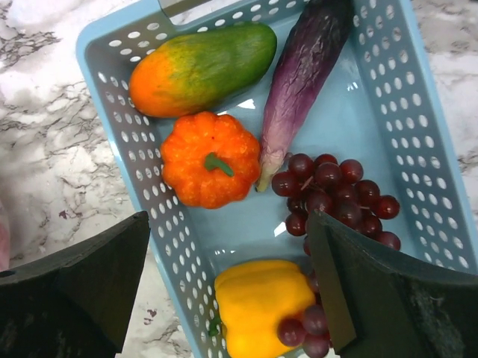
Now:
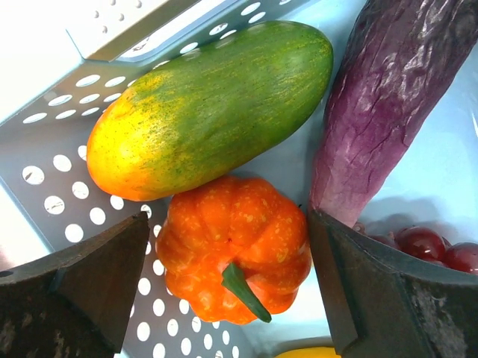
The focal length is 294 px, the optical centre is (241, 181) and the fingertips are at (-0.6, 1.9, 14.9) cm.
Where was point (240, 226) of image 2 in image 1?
[220, 128]
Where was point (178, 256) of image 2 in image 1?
[177, 146]
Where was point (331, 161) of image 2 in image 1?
[276, 101]
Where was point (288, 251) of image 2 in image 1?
[247, 148]
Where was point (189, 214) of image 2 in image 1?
[189, 120]
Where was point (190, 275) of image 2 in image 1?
[183, 160]
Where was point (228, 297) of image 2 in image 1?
[206, 177]
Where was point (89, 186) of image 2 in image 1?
[125, 101]
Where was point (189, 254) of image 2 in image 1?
[185, 146]
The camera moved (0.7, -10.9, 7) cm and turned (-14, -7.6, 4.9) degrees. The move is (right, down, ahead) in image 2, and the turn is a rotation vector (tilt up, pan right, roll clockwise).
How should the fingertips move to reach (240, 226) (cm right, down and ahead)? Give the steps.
In image 1: (220, 128)
Lens distortion: small
With the camera's turn undone = (220, 128) rotated by (14, 7.6, -4.9) degrees = (251, 49)
Disparity in y = 49 - 226 = -177 px
Pixels from centre = 49 - 181 = -132 px
Depth = (focal length * move down - pixels from centre * move ahead) / disparity = (294 * (-10.9) - (-132) * 7) / (-177) = (-3204.6 - (-924)) / (-177) = -2280.6 / (-177) = 12.9 cm
Right of the camera = (x - centre x) * depth / focal length = (240 - 241) * 12.9 / 294 = 0.0 cm
Down from the camera = (y - centre y) * depth / focal length = (226 - 181) * 12.9 / 294 = 2.0 cm
Offset = (right, down, depth) - fingertips = (0.0, 2.0, 12.9) - (-0.6, 1.9, 14.9) = (0.6, 0.1, -2.0) cm
Would closing now pinch that exact spot? maybe
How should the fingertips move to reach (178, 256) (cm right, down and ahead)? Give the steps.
In image 1: (177, 146)
Lens distortion: small
With the camera's turn undone = (177, 146) rotated by (14, 7.6, -4.9) degrees = (209, 75)
Disparity in y = 75 - 256 = -181 px
Pixels from centre = 75 - 181 = -106 px
Depth = (focal length * move down - pixels from centre * move ahead) / disparity = (294 * (-10.9) - (-106) * 7) / (-181) = (-3204.6 - (-742)) / (-181) = -2462.6 / (-181) = 13.6 cm
Right of the camera = (x - centre x) * depth / focal length = (178 - 241) * 13.6 / 294 = -2.9 cm
Down from the camera = (y - centre y) * depth / focal length = (256 - 181) * 13.6 / 294 = 3.5 cm
Offset = (right, down, depth) - fingertips = (-2.9, 3.5, 13.6) - (-0.6, 1.9, 14.9) = (-2.3, 1.6, -1.3) cm
Would closing now pinch that exact spot? maybe
